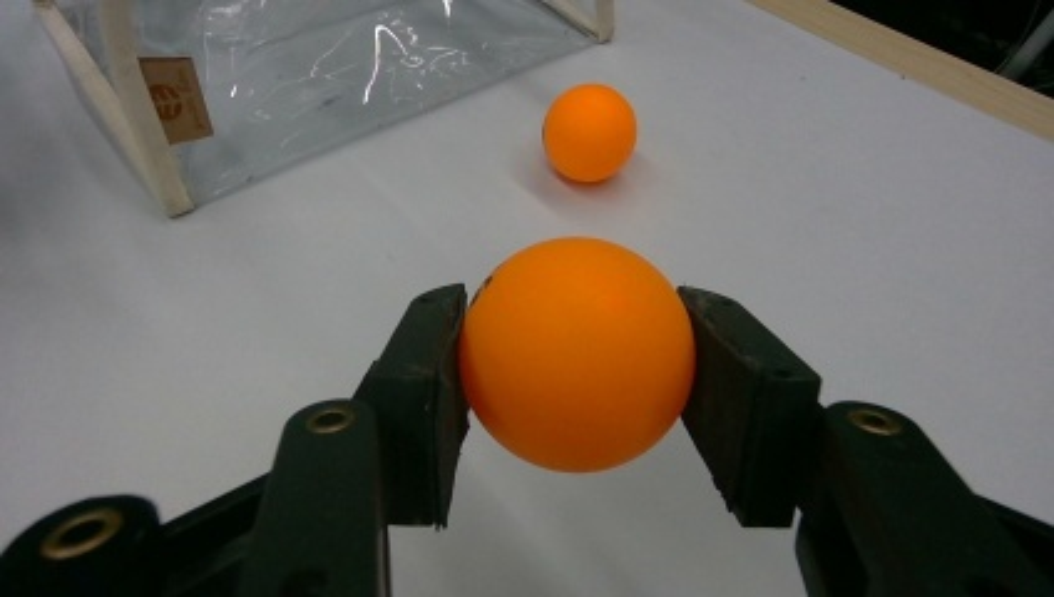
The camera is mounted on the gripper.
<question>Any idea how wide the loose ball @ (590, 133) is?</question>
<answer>1.5 in.</answer>
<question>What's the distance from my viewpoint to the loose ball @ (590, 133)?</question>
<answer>8.5 in.</answer>
